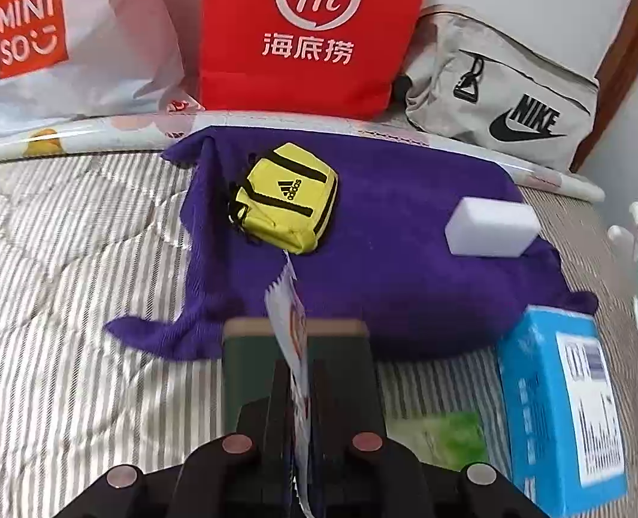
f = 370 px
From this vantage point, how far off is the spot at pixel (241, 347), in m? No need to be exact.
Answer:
0.17m from the camera.
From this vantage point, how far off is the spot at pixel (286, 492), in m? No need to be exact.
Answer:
The camera is 0.07m from the spot at pixel (286, 492).
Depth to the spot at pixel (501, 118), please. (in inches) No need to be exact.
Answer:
Estimated at 16in.
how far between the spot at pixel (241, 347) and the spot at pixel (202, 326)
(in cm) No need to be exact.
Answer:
Looks like 4cm.
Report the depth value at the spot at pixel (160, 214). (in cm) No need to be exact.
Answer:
Maybe 29cm.
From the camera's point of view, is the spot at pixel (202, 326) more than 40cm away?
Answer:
No.
